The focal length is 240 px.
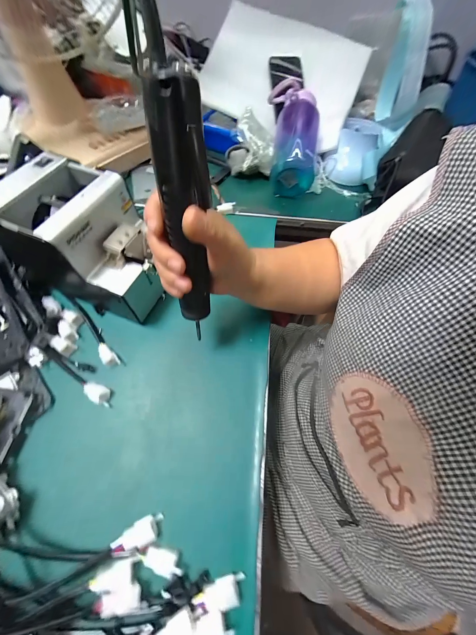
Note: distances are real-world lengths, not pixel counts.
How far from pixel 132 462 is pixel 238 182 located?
557mm

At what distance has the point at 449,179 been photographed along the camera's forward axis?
0.696 ft

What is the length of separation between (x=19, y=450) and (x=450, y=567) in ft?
1.40

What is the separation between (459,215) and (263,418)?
281mm

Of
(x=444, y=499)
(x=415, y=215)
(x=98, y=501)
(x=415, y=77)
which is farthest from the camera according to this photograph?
(x=415, y=77)

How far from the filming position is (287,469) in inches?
14.55

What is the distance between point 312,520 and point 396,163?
64.3 cm

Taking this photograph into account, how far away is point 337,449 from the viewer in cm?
26.2

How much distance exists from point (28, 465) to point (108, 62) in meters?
0.81

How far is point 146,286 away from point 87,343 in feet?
0.38

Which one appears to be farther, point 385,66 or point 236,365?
point 385,66

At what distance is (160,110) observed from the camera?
0.15m

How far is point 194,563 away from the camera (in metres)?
0.24

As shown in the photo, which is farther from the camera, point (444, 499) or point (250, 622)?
point (250, 622)

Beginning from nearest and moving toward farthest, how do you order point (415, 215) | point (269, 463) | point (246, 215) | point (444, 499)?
point (444, 499), point (415, 215), point (269, 463), point (246, 215)

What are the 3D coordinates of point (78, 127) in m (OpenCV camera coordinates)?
(-0.345, -0.411, 0.519)

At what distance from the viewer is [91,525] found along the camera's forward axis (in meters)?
0.24

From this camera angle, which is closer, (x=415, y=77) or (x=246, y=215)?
(x=246, y=215)

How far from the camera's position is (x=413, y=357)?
21.0cm

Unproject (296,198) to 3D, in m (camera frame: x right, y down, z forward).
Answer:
(0.127, -0.257, 0.516)

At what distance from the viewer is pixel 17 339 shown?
0.31 m

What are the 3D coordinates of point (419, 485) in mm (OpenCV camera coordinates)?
(140, 129, 184)

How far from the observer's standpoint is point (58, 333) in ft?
1.10
